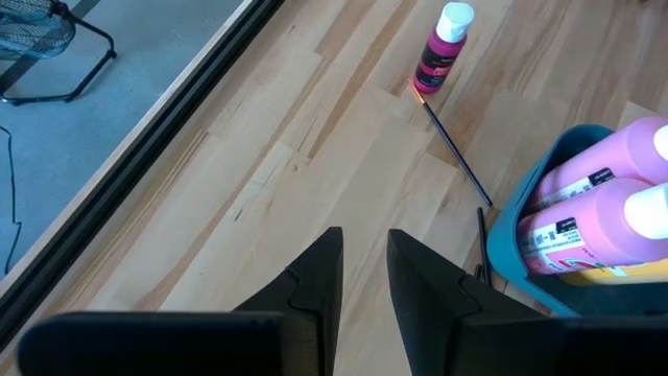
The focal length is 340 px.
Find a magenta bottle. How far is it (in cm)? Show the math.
Pixel: (446, 41)
Edges: (428, 40), (458, 55)
Size in the image = √((458 - 428)² + (55 - 40)²) = 34 px
True size ≈ 3.2 cm
Depth = focal length · true size / size in the image = 340 · 3.2 / 34 = 32.0 cm
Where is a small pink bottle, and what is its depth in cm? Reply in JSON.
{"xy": [601, 230], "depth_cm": 19.4}
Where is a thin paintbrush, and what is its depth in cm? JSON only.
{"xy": [425, 104], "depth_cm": 36.9}
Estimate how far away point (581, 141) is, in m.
0.285
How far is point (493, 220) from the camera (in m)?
0.332
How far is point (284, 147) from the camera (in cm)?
35.3
